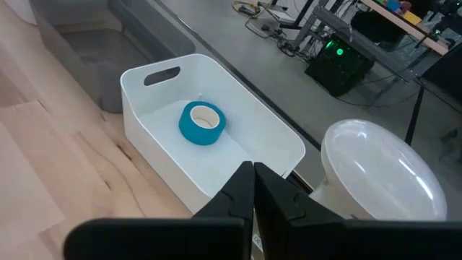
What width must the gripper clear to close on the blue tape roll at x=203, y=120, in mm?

Approximately 59 millimetres.

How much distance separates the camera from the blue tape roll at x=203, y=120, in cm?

Approximately 33.2 centimetres.

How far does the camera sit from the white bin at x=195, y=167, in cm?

Approximately 30.2 centimetres.

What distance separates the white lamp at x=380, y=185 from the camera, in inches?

Approximately 5.8 inches.

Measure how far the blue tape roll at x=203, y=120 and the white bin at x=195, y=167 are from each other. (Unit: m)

Approximately 0.069 metres.

